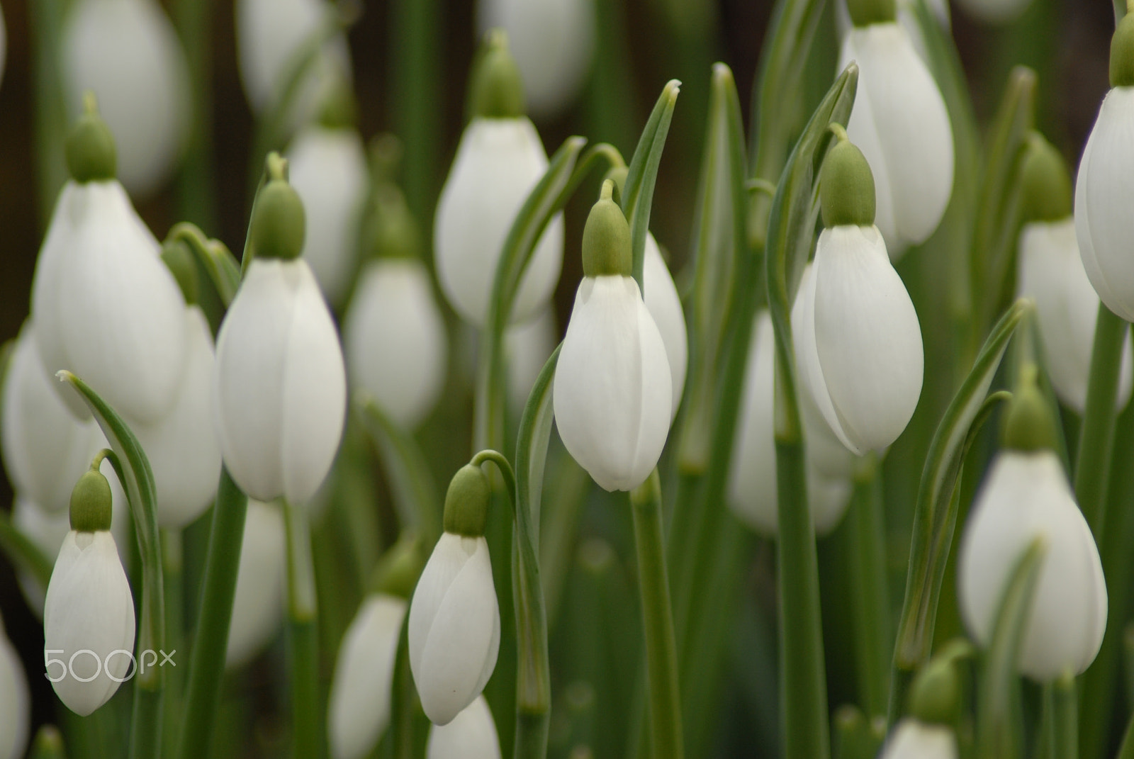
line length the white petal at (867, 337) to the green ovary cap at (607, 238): 23 millimetres
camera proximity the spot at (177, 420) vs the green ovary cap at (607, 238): The green ovary cap at (607, 238)
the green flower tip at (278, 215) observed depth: 158 millimetres
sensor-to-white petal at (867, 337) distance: 144 millimetres
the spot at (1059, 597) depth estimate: 136 millimetres
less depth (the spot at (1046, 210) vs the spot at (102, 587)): The spot at (102, 587)
